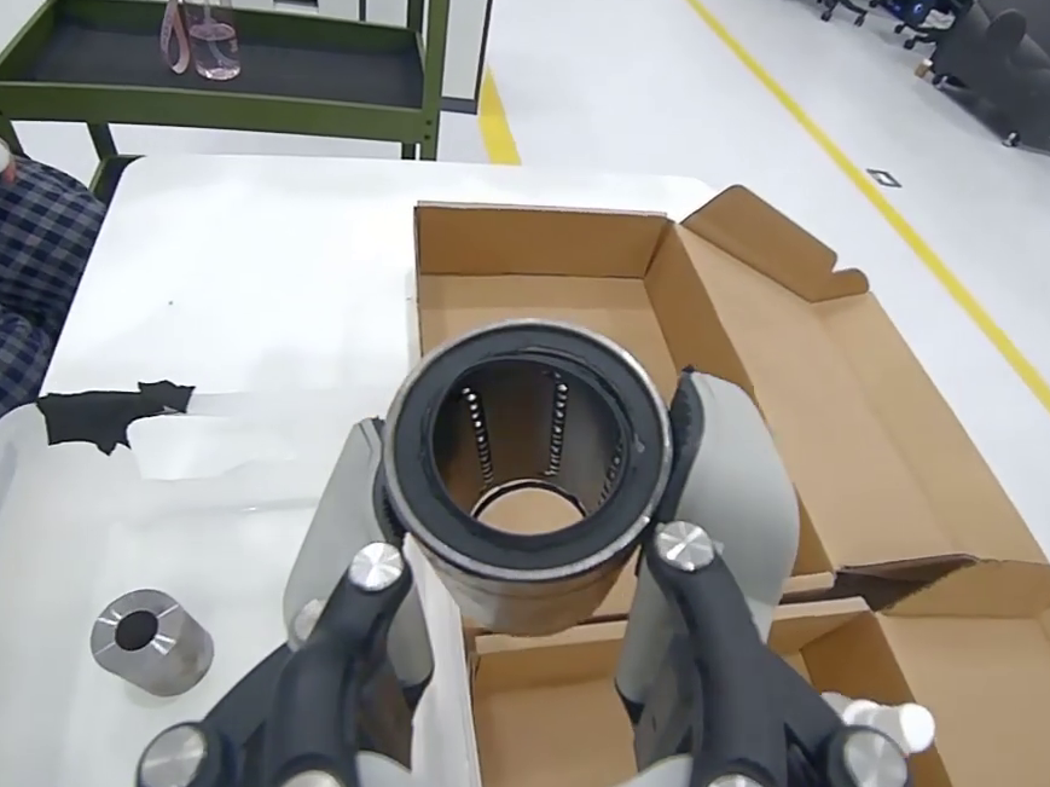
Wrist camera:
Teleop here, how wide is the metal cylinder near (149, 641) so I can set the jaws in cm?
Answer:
3.9 cm
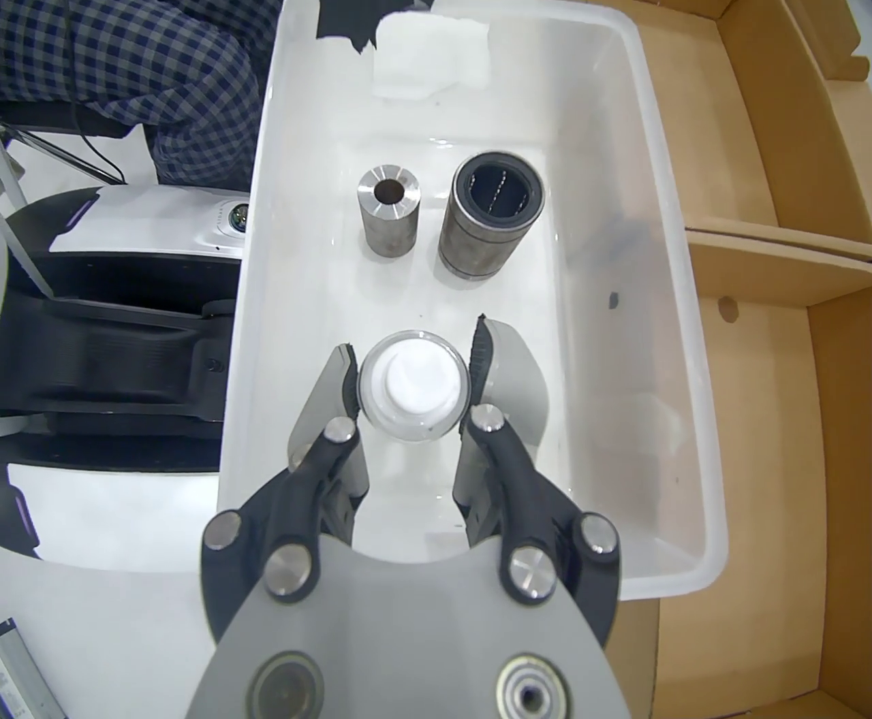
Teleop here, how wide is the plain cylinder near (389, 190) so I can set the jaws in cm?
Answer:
3.5 cm
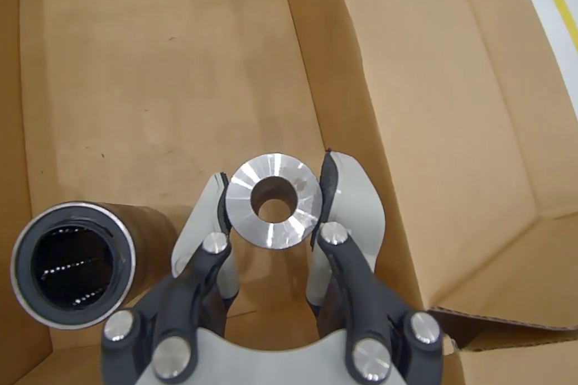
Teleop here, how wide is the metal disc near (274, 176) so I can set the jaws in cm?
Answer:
3.9 cm
